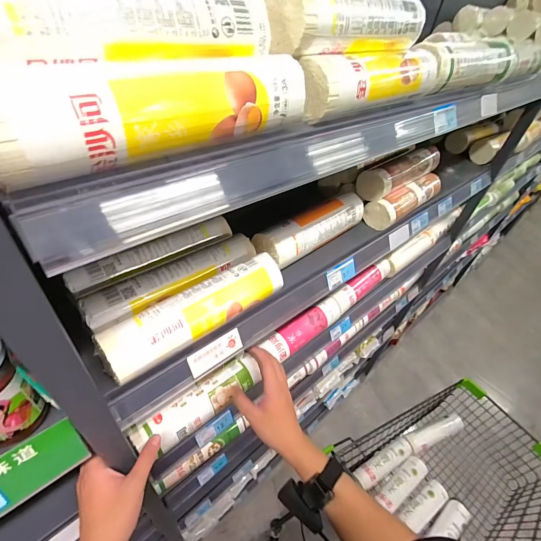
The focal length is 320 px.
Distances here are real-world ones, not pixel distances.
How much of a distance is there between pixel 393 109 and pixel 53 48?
1.192ft

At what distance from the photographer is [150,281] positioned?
0.403 metres

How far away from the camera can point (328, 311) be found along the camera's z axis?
72.4 cm

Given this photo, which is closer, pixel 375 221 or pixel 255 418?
pixel 255 418

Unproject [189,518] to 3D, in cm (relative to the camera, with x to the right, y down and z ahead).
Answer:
(-23.2, 71.4, 90.6)

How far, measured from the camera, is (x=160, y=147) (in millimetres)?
220

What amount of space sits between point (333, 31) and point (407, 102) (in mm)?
172

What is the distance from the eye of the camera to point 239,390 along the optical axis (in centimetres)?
52.1

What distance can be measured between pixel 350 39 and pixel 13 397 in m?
0.470

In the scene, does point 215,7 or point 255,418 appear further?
point 255,418

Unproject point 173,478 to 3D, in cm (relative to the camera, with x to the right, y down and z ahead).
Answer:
(-20.9, 44.6, 67.7)

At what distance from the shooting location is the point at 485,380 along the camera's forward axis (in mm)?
2109

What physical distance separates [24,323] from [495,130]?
135.1cm

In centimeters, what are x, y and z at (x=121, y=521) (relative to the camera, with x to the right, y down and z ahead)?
(-17.0, 28.6, 36.0)

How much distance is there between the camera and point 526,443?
3.509 feet

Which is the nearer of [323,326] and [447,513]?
[323,326]

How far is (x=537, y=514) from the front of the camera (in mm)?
904

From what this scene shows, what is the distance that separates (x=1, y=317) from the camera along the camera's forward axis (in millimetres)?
198

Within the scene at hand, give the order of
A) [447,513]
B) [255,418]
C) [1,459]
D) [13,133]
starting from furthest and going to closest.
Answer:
[447,513] → [255,418] → [1,459] → [13,133]

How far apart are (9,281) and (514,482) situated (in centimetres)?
156.7

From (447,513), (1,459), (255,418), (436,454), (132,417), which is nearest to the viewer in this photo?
(1,459)

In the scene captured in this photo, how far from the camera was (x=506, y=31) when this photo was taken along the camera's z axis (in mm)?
811

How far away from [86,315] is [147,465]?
0.209 meters
